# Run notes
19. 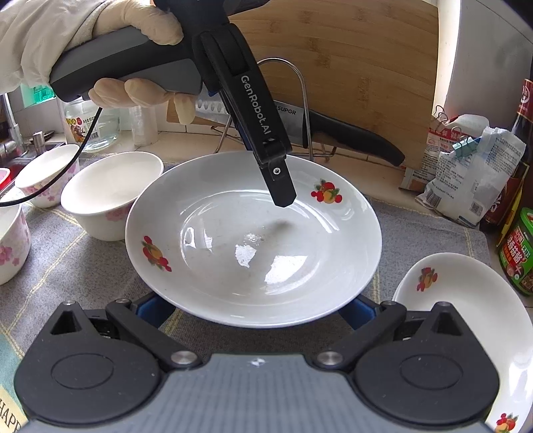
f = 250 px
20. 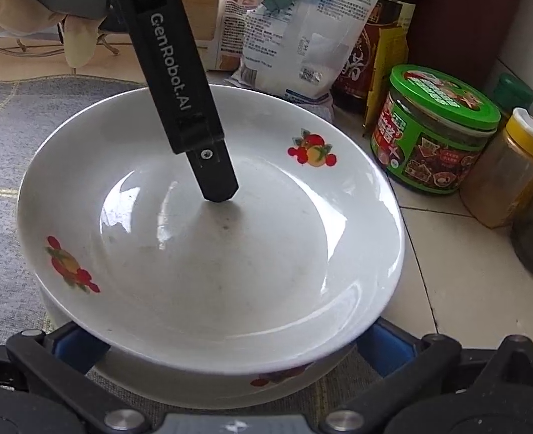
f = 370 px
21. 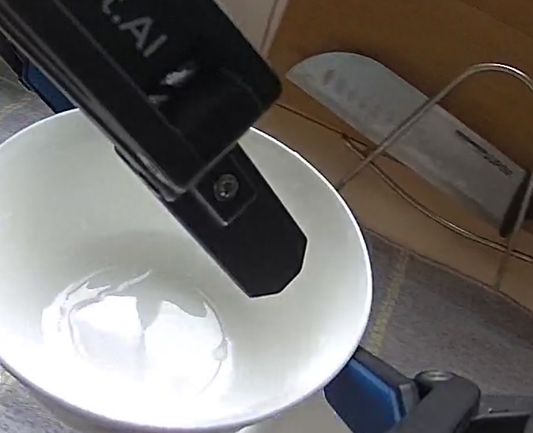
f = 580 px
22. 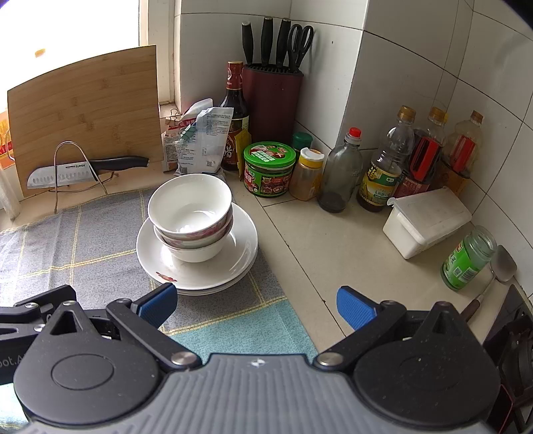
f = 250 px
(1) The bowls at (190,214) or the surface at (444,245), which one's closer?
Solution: bowls at (190,214)
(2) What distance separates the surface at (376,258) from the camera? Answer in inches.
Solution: 16.5
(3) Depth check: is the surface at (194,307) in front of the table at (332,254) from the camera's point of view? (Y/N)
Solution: Y
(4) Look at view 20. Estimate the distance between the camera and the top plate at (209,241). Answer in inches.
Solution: 6.6
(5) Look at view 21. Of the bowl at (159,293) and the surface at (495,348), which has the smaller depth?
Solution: bowl at (159,293)
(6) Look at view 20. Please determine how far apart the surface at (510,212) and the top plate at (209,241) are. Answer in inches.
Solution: 10.6
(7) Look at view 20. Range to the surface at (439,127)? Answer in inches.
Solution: 10.1
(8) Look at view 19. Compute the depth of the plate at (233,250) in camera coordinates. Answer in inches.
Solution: 6.5
